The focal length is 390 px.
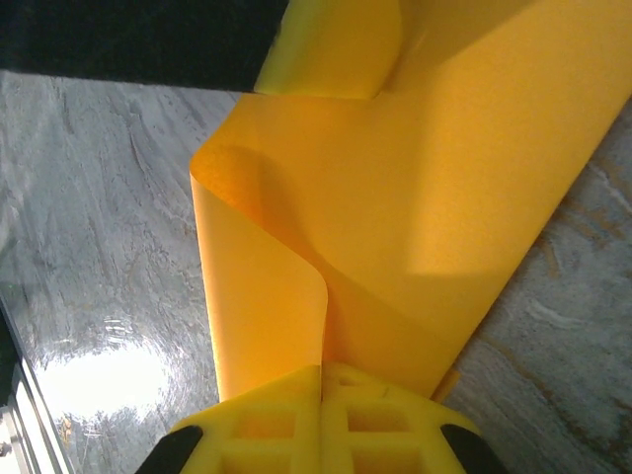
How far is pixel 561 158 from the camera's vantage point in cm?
6.8

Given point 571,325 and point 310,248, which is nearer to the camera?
point 571,325

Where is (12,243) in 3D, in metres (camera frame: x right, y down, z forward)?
(-0.248, 0.005, 0.310)

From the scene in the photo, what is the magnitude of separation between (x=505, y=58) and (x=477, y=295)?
0.046m

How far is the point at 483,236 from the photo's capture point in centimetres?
7.6

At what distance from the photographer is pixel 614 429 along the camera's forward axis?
64mm

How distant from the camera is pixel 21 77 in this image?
306 mm

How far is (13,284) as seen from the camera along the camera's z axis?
304 mm

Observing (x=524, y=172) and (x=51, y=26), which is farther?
(x=524, y=172)

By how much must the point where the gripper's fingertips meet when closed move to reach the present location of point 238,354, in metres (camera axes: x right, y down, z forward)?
(-0.025, 0.000, 0.024)

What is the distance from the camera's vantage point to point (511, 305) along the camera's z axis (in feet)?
0.244

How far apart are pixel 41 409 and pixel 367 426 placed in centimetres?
27.4

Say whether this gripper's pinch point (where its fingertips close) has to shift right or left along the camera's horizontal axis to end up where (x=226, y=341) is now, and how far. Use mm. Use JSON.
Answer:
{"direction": "left", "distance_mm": 30}

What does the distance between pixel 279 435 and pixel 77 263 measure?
7.77 inches

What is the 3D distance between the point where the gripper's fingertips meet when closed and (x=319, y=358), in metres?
0.009

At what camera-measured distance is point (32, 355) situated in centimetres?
26.9

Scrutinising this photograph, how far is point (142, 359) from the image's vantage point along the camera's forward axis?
0.546ft

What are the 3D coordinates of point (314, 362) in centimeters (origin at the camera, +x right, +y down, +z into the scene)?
(-0.1, 3.3, 10.2)

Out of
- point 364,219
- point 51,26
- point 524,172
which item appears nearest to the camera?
point 51,26

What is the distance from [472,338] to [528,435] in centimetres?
2.0

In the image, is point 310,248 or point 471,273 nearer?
point 471,273

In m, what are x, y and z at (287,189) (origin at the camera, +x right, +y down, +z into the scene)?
(-0.008, -0.014, 0.110)

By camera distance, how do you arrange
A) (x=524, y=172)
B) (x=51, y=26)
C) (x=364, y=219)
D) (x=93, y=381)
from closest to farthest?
(x=51, y=26) → (x=524, y=172) → (x=364, y=219) → (x=93, y=381)

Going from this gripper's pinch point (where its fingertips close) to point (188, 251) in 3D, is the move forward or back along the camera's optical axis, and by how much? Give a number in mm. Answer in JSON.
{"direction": "forward", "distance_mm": 53}

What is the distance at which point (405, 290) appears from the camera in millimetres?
87

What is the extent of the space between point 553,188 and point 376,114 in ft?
0.135
